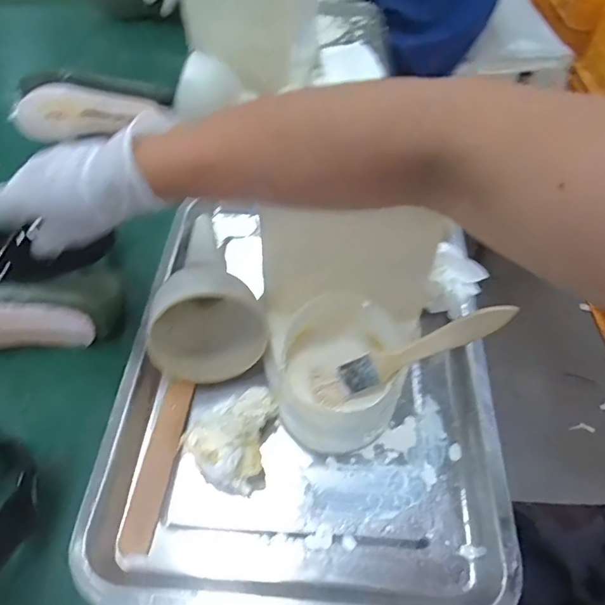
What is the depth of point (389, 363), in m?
0.337
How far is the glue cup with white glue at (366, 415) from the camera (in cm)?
38.3
